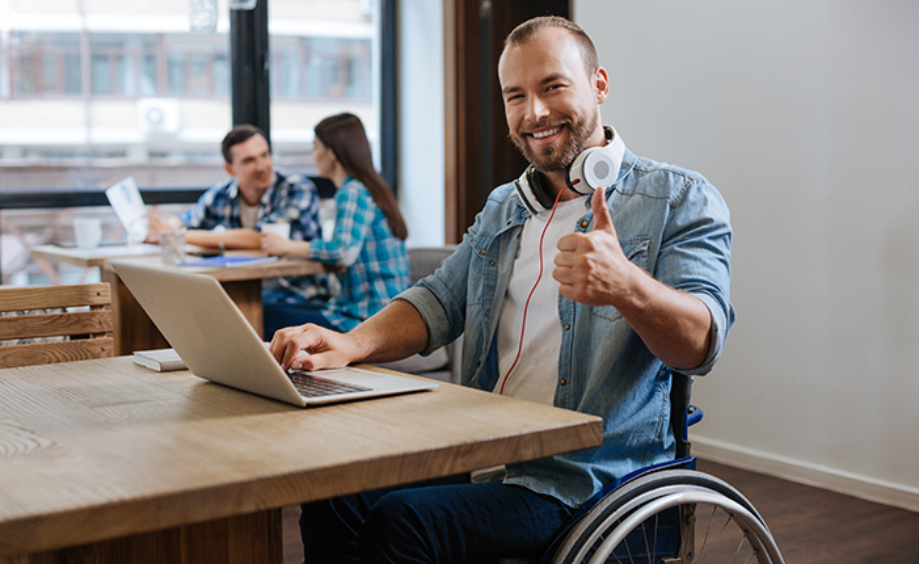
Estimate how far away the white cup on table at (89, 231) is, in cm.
348.4
